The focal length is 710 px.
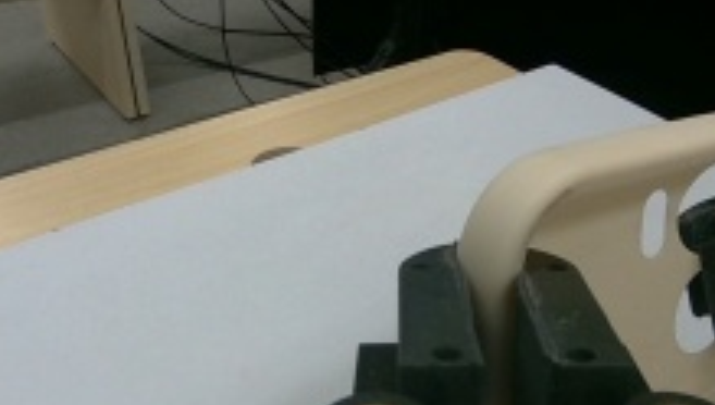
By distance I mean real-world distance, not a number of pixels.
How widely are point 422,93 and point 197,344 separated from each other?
0.316 meters

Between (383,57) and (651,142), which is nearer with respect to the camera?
(651,142)

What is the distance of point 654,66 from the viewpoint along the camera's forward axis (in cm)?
113.3

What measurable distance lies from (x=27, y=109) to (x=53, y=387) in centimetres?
169.0

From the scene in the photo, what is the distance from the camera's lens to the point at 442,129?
48.7 centimetres

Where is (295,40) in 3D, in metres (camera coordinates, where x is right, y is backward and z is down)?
(-0.174, -2.131, -0.466)

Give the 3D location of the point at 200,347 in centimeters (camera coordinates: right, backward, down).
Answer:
(-7.0, -32.3, 6.6)

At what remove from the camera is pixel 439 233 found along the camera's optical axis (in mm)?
395

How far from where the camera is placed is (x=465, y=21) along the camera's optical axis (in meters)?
1.445

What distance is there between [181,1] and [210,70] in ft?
1.460

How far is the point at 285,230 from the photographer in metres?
0.394

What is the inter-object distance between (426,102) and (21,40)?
6.207 feet

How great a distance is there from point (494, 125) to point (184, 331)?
263 mm

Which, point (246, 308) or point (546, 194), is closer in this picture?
point (546, 194)

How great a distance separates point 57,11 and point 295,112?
5.413 feet

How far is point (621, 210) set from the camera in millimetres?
139

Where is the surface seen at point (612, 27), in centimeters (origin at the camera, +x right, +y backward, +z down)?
(42.7, -117.5, -29.2)

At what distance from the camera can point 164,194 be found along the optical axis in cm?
41.6

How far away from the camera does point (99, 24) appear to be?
5.526 feet

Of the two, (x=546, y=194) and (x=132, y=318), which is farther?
(x=132, y=318)

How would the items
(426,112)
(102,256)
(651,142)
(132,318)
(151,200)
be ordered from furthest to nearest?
(426,112)
(151,200)
(102,256)
(132,318)
(651,142)

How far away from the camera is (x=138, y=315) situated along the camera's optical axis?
33.9 cm

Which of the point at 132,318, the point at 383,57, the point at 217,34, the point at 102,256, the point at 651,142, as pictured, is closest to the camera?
the point at 651,142
